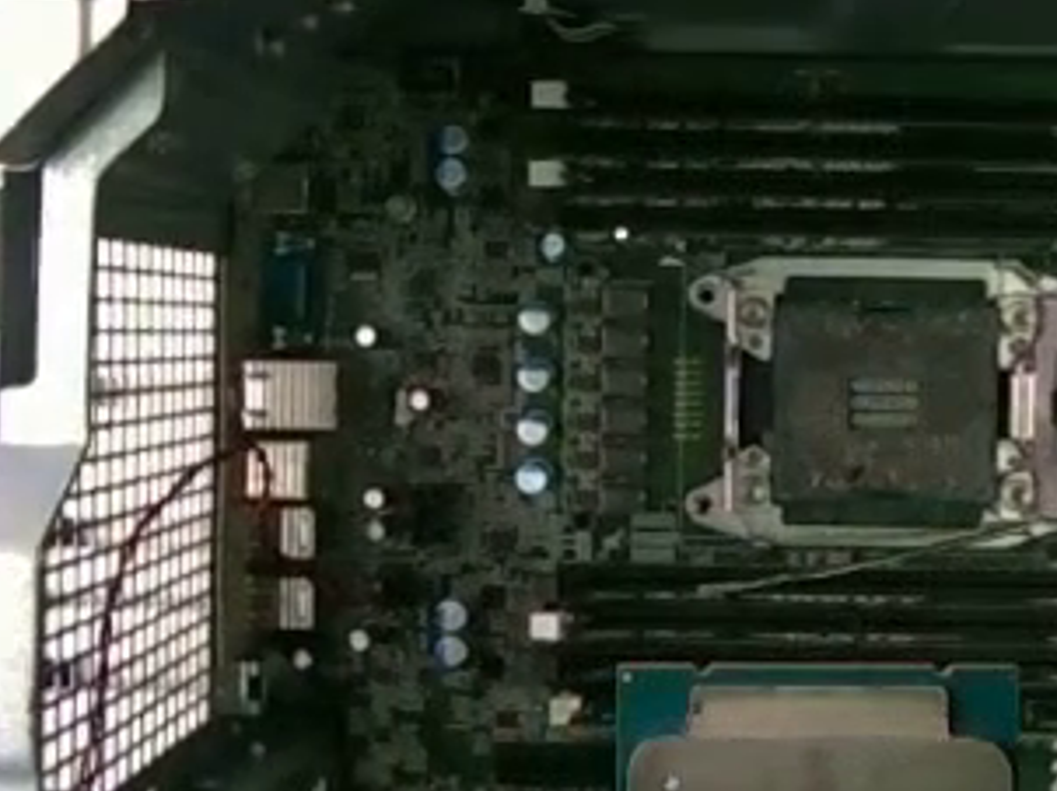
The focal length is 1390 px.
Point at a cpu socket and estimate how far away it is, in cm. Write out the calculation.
Pixel: (894, 383)
Edge pixels: (726, 402), (1051, 402)
Size in the image = 1051 - 726 = 325 px
Actual size ~ 8.5 cm
Depth = focal length * actual size / size in the image = 1390 * 8.5 / 325 = 36.4 cm
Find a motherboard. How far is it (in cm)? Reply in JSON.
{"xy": [754, 362], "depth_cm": 36.7}
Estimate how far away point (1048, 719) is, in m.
0.363
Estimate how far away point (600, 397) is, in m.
0.367
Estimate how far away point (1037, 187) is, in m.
0.366
